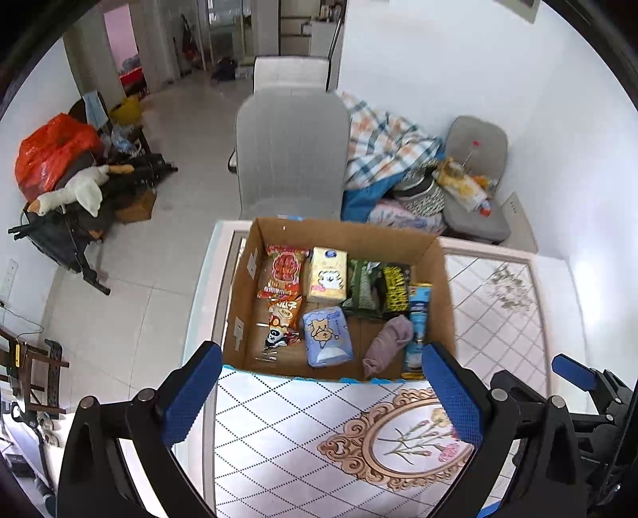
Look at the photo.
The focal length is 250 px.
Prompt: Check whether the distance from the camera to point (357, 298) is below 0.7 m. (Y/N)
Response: Y

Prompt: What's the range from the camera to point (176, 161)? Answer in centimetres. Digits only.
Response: 157.3

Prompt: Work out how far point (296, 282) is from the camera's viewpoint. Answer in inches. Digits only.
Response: 16.1

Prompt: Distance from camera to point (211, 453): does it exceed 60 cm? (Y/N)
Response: N

